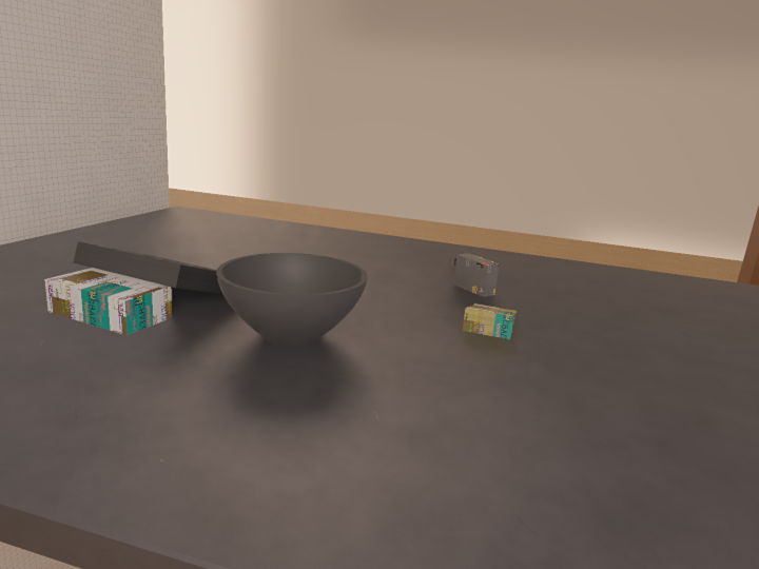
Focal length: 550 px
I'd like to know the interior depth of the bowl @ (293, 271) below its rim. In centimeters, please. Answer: Approx. 5.8 centimetres.
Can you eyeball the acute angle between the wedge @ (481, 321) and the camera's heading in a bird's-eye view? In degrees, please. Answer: Approx. 16°.
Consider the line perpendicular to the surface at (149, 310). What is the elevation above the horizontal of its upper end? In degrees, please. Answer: Approx. 0°.
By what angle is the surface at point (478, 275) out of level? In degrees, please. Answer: Approx. 90°.
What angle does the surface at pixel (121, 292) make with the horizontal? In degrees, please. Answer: Approx. 0°.
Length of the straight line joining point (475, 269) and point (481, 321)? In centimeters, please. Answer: Approx. 14.2 centimetres.
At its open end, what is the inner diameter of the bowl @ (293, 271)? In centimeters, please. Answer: Approx. 13.0 centimetres.
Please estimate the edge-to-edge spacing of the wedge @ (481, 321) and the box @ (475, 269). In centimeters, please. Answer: Approx. 3.1 centimetres.
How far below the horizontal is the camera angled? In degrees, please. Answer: Approx. 17°.
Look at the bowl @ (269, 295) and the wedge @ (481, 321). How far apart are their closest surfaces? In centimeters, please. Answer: Approx. 11.6 centimetres.
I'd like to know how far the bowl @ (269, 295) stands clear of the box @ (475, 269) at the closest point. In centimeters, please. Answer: Approx. 20.5 centimetres.
